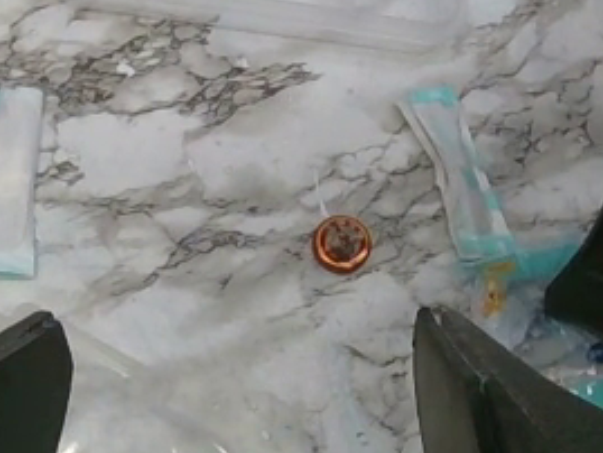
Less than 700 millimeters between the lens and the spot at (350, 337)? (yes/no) yes
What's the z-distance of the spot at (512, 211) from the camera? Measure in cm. Close to 41.8 centimeters.
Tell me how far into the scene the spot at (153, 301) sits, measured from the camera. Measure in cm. That's 37.3 centimeters.
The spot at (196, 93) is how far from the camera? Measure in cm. Depth: 41.1 centimeters.
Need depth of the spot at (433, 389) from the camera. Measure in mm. Looks like 134 millimeters.
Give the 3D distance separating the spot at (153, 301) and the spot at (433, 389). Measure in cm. About 25.3 centimeters, straight-line.
